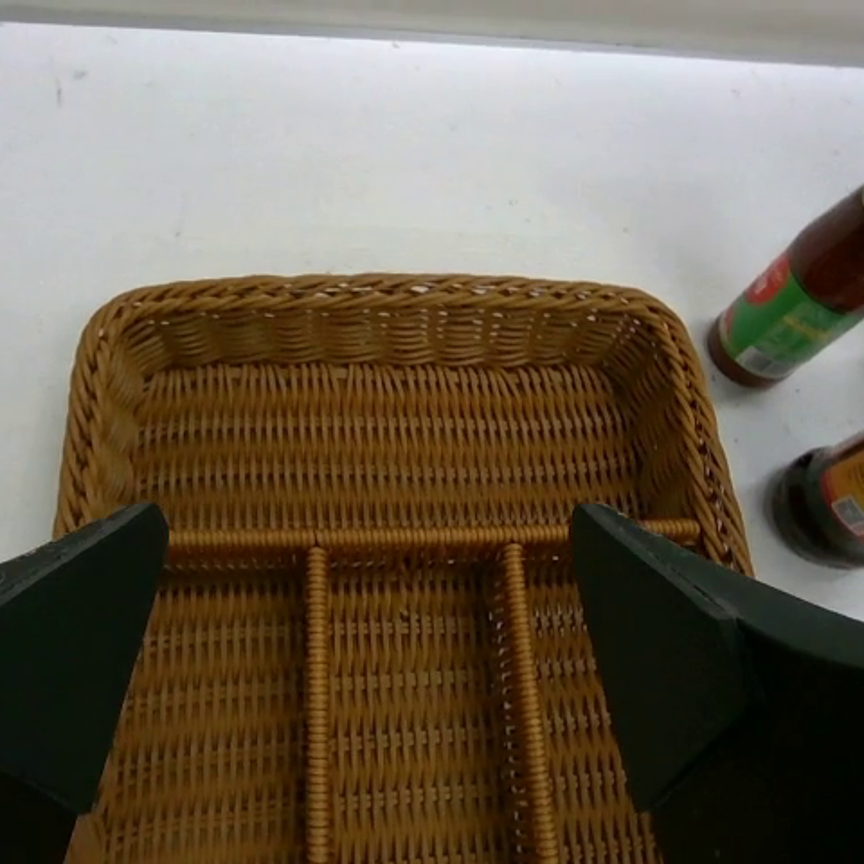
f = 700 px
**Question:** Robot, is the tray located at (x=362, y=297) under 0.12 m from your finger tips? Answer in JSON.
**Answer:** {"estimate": false}

